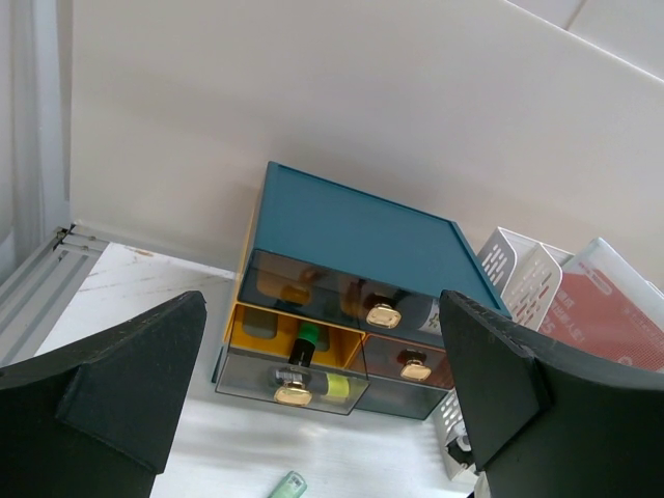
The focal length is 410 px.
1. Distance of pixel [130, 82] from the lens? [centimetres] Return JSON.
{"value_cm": 57.9}
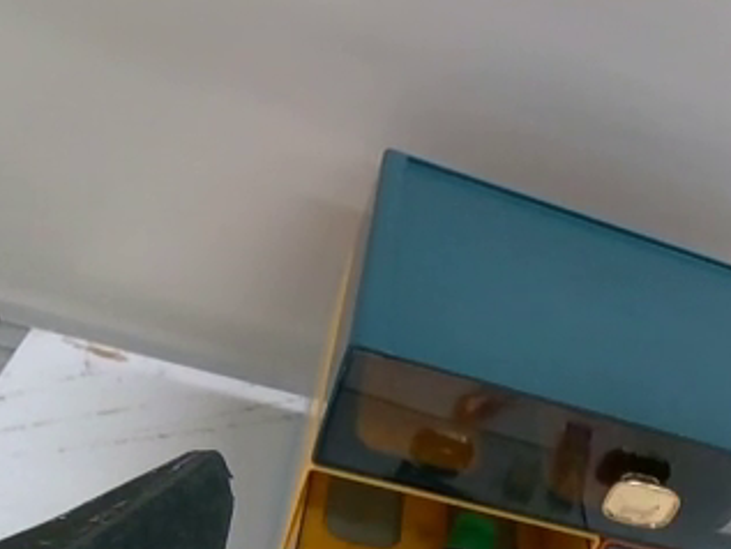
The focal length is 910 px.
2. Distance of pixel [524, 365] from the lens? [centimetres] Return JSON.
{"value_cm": 44.2}
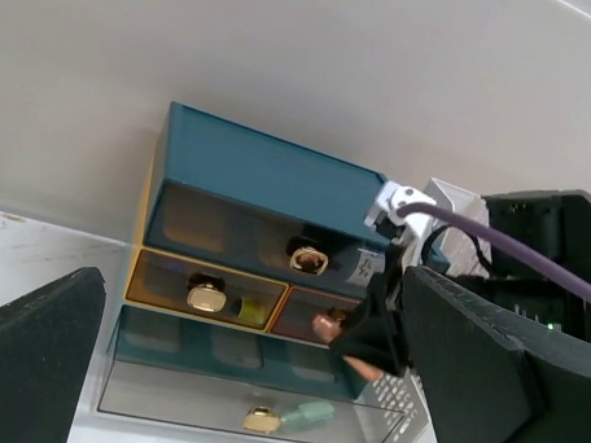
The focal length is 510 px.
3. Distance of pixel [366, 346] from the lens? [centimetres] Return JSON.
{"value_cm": 44.6}
